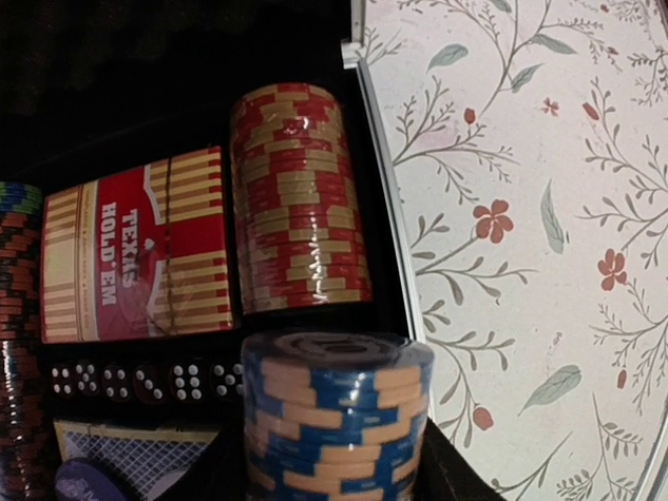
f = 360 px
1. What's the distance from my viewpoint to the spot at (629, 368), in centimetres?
11.7 centimetres.
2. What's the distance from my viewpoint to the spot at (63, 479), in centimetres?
9.6 centimetres.
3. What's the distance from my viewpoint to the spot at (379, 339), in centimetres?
8.5 centimetres.
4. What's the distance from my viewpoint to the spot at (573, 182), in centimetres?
13.4 centimetres.
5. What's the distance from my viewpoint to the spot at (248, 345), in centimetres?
7.1 centimetres.
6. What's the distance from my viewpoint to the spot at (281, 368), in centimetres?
6.2 centimetres.
